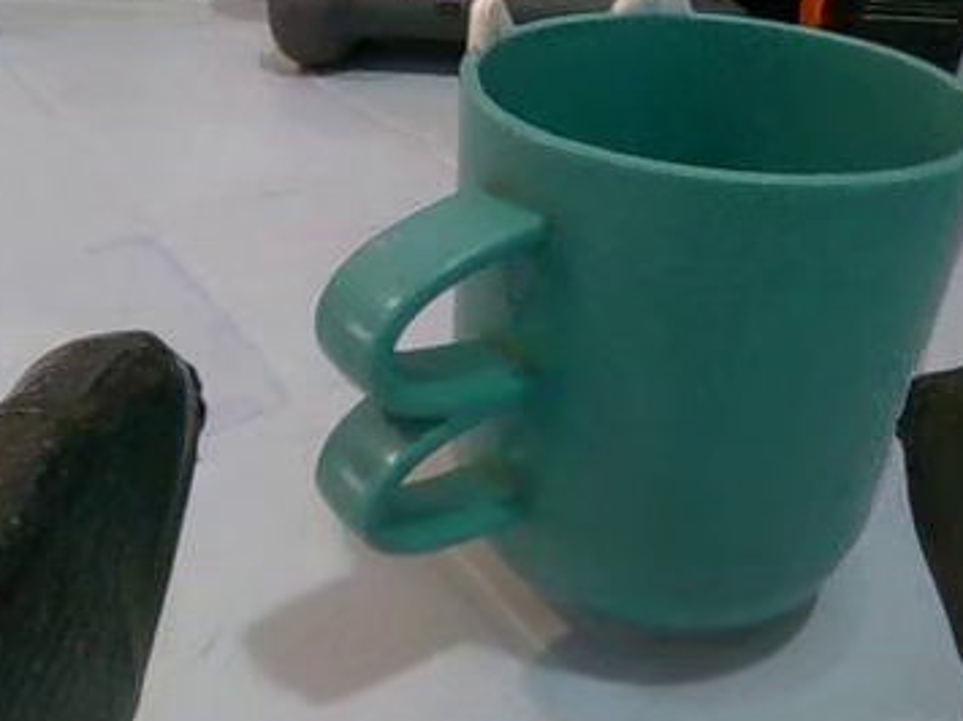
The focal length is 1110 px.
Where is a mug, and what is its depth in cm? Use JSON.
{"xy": [725, 310], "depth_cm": 15.3}
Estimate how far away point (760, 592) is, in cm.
19.0
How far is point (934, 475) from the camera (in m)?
0.097
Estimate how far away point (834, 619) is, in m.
0.210
